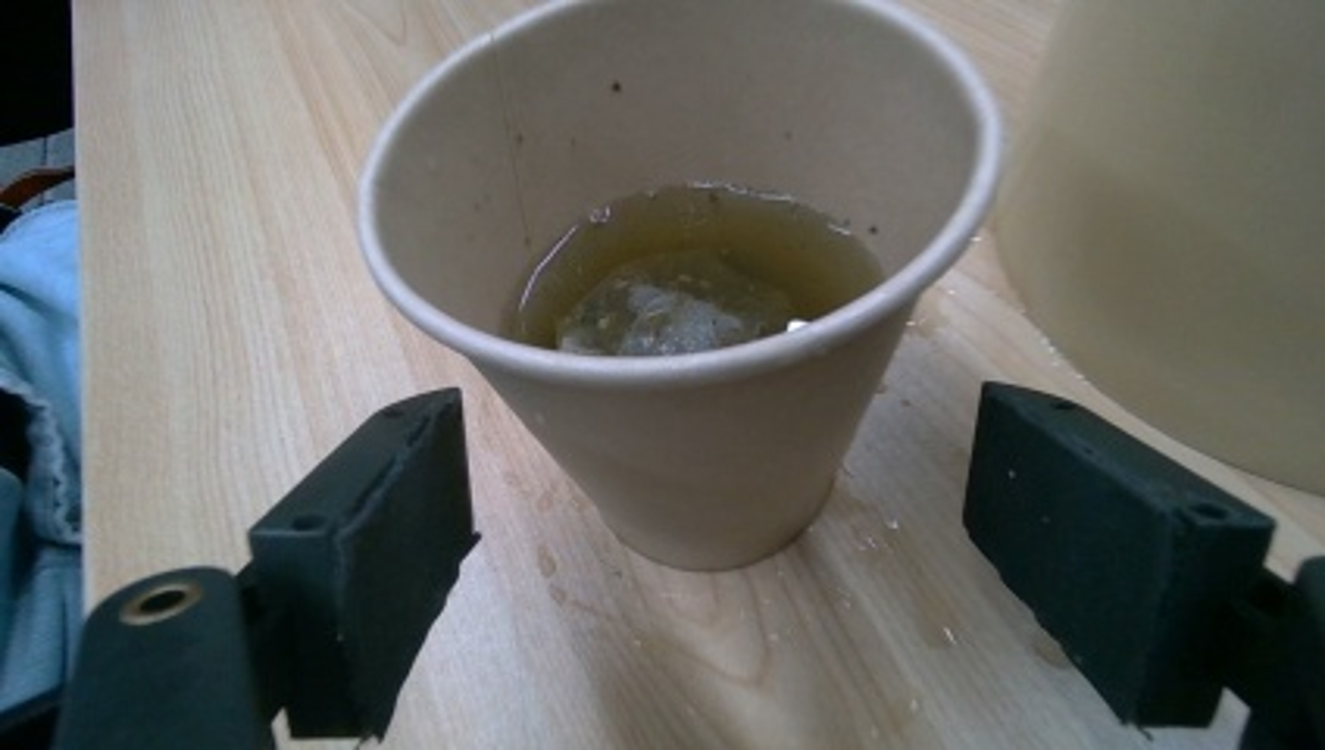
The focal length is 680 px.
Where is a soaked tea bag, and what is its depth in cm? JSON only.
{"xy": [673, 304], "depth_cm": 11.4}
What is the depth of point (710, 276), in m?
0.118
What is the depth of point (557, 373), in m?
0.063
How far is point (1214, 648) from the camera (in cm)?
6.5
